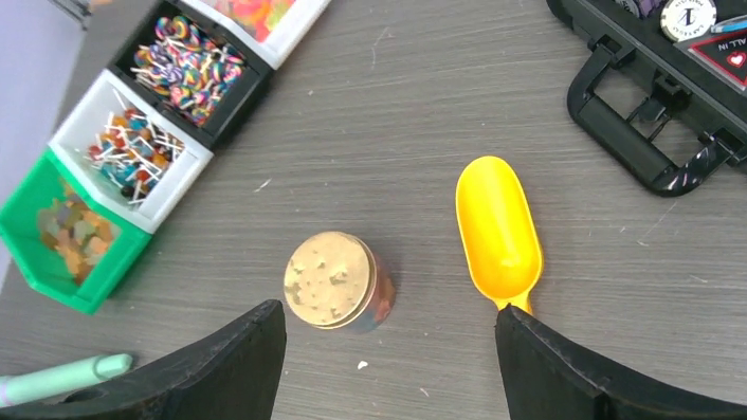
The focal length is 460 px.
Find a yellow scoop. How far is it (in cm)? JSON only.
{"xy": [502, 248], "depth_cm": 35.9}
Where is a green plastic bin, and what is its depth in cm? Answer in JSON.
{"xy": [40, 263], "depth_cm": 54.1}
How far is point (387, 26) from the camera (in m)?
0.521
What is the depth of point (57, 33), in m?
0.764
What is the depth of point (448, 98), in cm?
46.9
